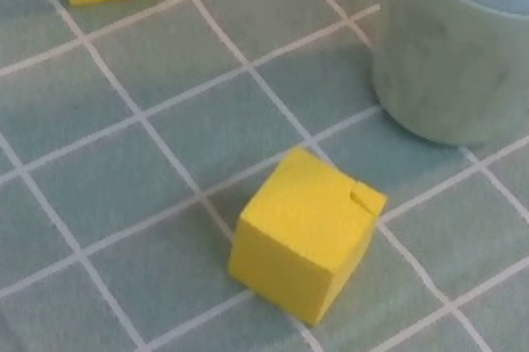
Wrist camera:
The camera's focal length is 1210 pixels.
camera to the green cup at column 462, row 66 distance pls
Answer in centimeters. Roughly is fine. 39 centimeters
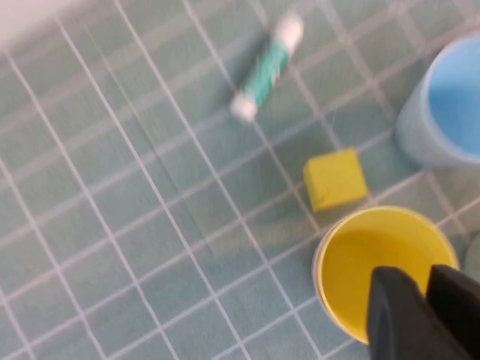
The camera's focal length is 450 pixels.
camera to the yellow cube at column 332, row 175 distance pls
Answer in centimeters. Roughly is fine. 32 centimeters
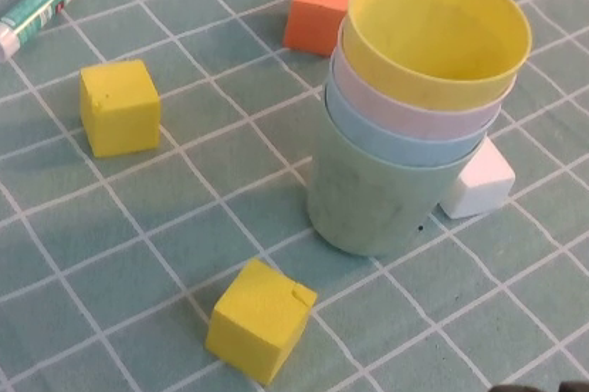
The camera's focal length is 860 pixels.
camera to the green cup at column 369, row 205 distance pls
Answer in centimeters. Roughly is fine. 40 centimeters
